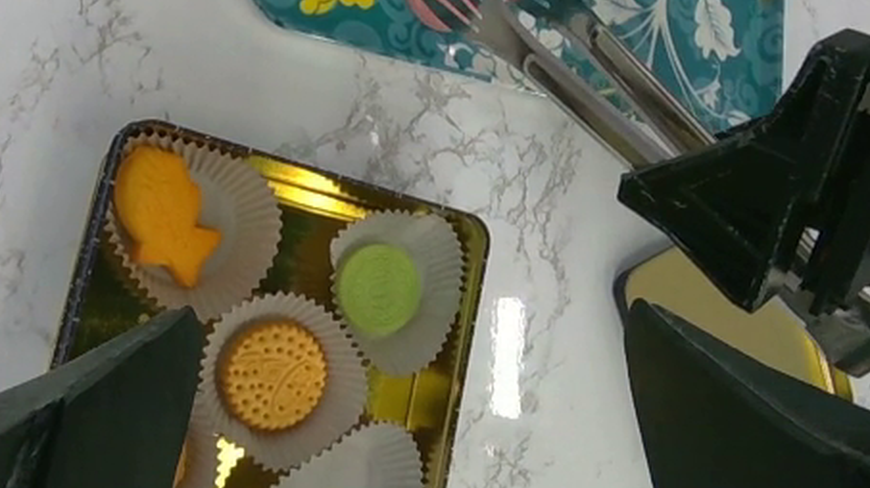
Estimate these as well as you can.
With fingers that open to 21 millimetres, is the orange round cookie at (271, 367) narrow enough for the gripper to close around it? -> No
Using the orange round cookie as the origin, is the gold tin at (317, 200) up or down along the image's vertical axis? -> Up
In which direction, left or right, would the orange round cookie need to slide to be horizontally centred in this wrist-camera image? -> Right
